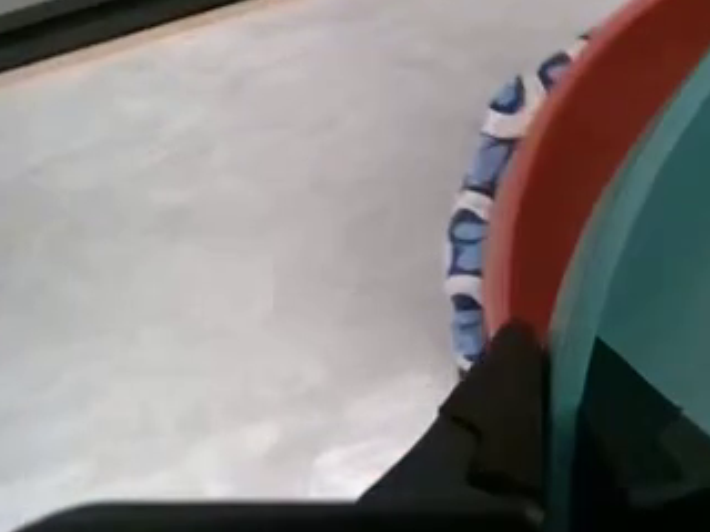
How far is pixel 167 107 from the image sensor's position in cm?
29.2

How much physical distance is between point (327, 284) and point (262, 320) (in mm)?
29

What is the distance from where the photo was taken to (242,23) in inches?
11.43

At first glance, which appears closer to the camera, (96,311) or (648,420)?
(648,420)

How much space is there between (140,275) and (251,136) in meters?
0.069

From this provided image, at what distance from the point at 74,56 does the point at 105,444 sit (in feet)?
0.495

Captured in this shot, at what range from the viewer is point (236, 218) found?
291 millimetres

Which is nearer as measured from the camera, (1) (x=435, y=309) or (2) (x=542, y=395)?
(2) (x=542, y=395)

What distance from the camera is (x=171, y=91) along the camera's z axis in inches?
11.50

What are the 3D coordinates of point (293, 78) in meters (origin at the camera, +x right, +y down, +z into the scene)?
(-0.023, -0.075, 0.289)

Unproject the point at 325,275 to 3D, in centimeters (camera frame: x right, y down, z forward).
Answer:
(-1.1, 0.4, 29.0)

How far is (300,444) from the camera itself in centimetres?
29.1

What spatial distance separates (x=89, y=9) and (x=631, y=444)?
0.951 ft

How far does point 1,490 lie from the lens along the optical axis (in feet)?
0.961

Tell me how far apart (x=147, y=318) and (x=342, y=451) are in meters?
0.092

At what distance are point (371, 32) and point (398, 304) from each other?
11.0cm

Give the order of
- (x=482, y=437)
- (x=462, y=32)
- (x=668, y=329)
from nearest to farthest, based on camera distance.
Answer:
1. (x=482, y=437)
2. (x=668, y=329)
3. (x=462, y=32)

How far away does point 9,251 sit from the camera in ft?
0.969

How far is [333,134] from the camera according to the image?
0.289 m

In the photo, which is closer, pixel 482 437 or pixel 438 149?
pixel 482 437

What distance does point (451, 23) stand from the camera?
0.937ft

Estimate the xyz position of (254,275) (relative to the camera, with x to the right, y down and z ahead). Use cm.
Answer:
(-3.8, 0.4, 29.1)

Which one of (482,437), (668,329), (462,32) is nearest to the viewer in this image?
(482,437)
